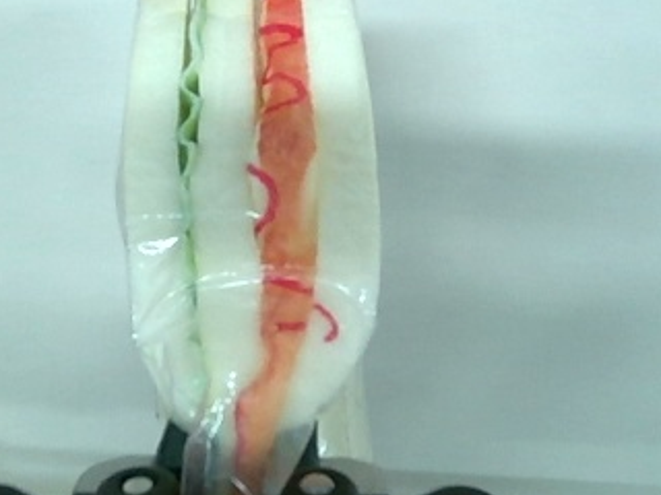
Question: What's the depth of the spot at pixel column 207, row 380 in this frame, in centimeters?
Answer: 12.9

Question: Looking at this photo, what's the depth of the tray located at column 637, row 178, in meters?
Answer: 0.288

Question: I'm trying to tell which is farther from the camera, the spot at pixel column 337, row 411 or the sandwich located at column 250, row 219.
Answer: spot at pixel column 337, row 411

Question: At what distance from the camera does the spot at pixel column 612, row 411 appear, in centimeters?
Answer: 31.8

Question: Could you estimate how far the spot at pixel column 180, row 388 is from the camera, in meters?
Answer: 0.130

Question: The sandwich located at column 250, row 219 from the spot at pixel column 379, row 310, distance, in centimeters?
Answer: 17.8

